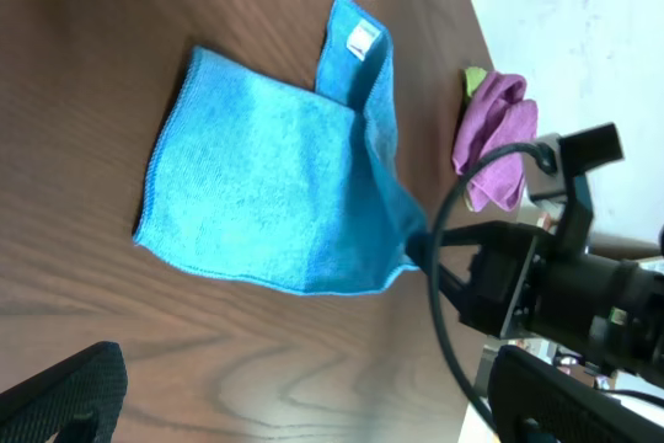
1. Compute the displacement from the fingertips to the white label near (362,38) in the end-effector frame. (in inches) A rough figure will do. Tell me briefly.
It's 2 inches right, 2 inches up and 13 inches forward.
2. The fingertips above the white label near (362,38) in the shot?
No.
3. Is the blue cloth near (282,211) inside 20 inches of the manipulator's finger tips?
Yes.
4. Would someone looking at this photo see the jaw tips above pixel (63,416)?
Yes.
